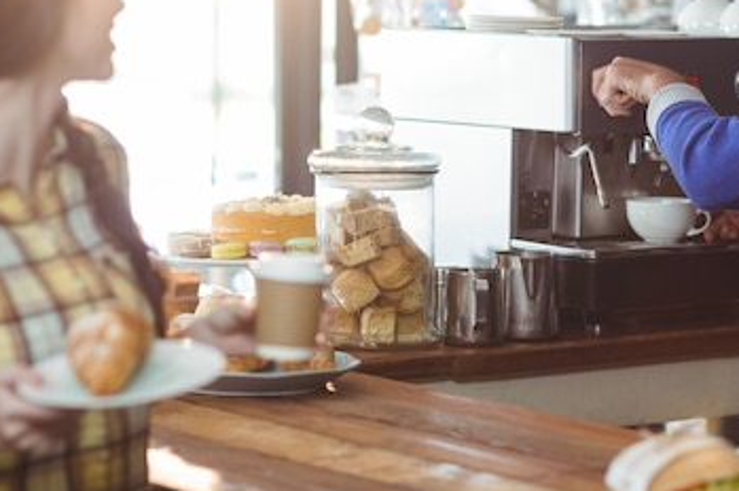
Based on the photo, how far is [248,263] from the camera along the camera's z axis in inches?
144

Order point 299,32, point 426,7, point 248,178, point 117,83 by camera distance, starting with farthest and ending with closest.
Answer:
1. point 117,83
2. point 299,32
3. point 248,178
4. point 426,7

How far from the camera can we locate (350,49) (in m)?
6.71

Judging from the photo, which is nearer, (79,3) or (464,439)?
(79,3)

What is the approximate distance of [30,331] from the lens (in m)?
2.00

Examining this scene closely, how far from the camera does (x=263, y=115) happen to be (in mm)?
8157

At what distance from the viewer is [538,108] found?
3596 millimetres

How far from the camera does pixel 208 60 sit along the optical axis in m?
8.09

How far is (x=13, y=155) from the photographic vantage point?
204cm

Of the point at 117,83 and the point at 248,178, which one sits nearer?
the point at 248,178

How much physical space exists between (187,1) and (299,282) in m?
5.80

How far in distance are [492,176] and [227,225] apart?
479mm

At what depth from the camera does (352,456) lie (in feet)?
8.34

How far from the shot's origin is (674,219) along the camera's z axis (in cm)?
365

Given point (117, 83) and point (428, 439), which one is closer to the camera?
point (428, 439)

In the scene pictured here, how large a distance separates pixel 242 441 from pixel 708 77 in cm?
140

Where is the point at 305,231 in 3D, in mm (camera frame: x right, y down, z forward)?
(-113, -25, 3772)

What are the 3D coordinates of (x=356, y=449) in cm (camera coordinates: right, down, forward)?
(-2, 25, 258)

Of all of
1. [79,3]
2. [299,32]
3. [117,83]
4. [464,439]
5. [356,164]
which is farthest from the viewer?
[117,83]

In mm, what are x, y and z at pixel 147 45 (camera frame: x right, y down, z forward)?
(-825, -743, 7883)

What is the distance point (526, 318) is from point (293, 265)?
1382 millimetres

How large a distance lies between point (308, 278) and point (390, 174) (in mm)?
1279

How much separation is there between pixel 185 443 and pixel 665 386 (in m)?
1.23
